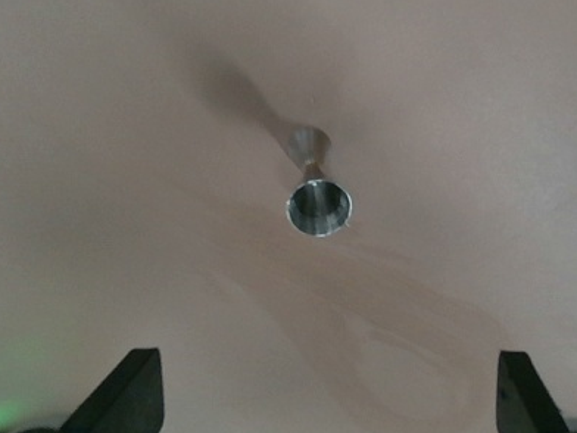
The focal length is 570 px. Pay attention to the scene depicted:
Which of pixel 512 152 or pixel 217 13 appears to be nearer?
pixel 217 13

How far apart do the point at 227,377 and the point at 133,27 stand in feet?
1.252

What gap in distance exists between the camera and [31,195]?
0.535 metres

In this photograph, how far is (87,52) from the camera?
47.2 centimetres

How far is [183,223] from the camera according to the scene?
1.819 feet

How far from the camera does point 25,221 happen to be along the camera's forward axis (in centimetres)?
54.8

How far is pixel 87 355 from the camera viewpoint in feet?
2.063

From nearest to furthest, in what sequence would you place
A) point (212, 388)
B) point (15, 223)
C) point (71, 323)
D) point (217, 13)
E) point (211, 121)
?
point (217, 13) → point (211, 121) → point (15, 223) → point (71, 323) → point (212, 388)

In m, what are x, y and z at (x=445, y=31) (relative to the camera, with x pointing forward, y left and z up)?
(0.468, -0.134, 0.159)

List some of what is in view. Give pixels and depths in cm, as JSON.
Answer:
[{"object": "steel jigger", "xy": [315, 203], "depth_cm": 42.6}]

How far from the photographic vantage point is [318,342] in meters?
0.633

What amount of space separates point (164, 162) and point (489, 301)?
372 mm

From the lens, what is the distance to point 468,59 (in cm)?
48.1

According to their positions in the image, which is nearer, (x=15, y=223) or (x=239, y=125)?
(x=239, y=125)

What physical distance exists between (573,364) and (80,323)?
0.560m

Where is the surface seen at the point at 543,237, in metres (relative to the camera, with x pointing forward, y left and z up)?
(0.577, -0.269, -0.023)

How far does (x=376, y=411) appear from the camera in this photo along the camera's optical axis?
2.267 ft

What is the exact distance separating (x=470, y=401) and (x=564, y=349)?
0.130 m
